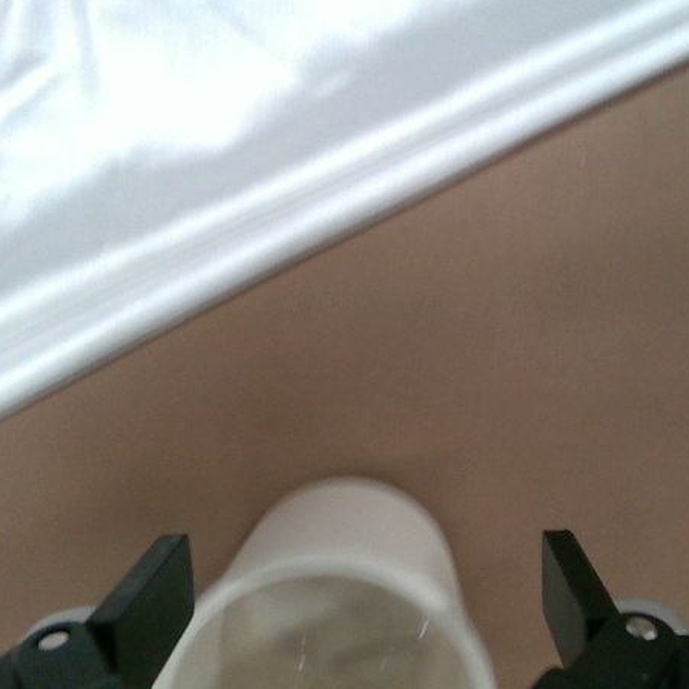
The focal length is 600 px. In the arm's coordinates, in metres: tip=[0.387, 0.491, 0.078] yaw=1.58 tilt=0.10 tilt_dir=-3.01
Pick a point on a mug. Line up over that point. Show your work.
Mug: at (335, 597)
Spot straight below the gripper: (382, 460)
Offset right in the picture ~ -0.019 m
Offset up in the picture ~ -0.051 m
Picture right, in the arm's axes = (cos(yaw), sin(yaw)) = (cos(1.58), sin(1.58)) = (-0.009, 1.000)
Picture up, in the arm's axes = (-sin(yaw), cos(yaw)) = (-1.000, -0.009)
Move = offset right * picture right + offset up * picture up = -0.019 * (-0.009, 1.000) + (-0.051) * (-1.000, -0.009) = (0.051, -0.019) m
Goal = tip + move = (0.387, 0.491) + (0.051, -0.019) = (0.438, 0.472) m
Length of the move = sqrt(0.051**2 + (-0.019)**2) = 0.054 m
Lined up before the move (within 0.02 m)? 0.054 >= 0.02, so no
